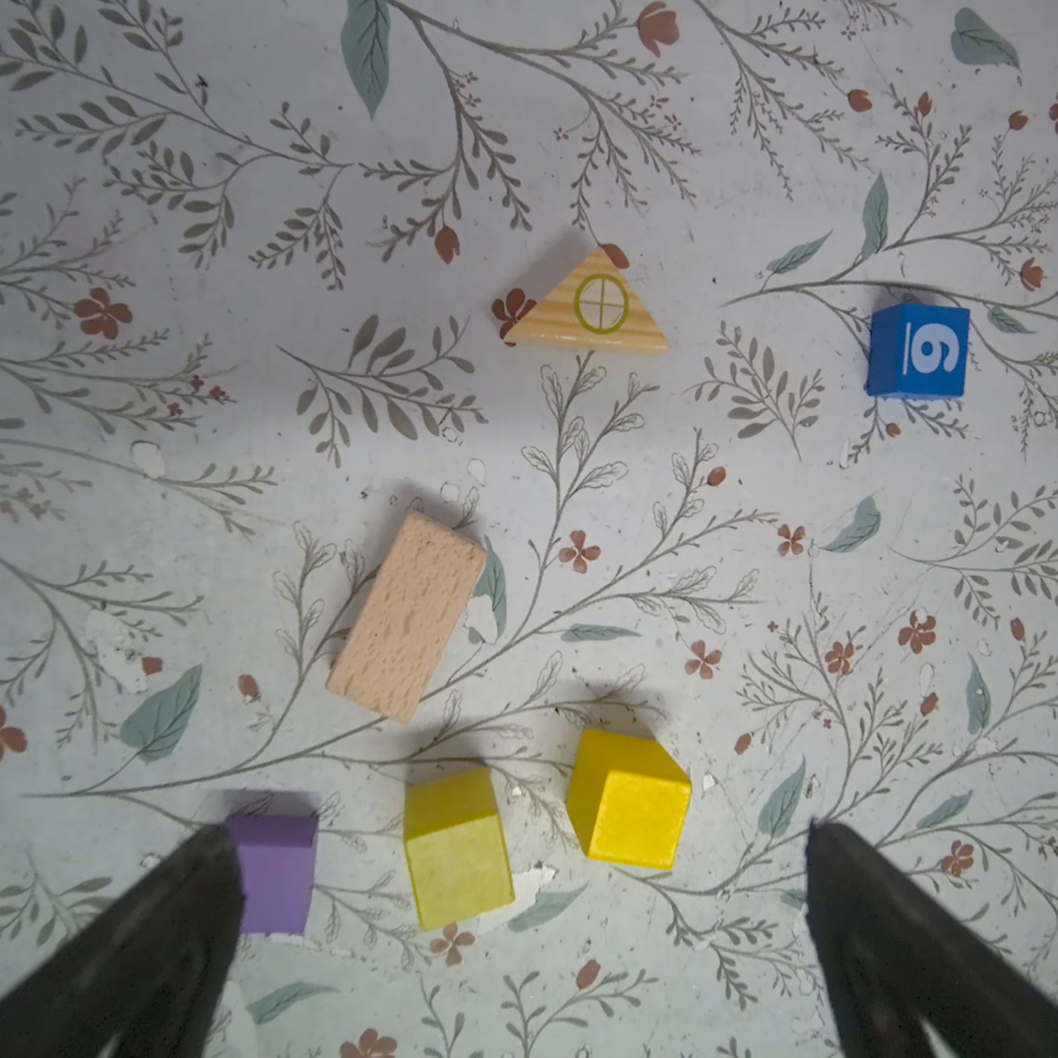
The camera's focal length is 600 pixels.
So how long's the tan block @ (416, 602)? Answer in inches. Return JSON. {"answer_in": 2.4}
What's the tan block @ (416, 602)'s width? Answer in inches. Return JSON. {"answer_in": 1.1}
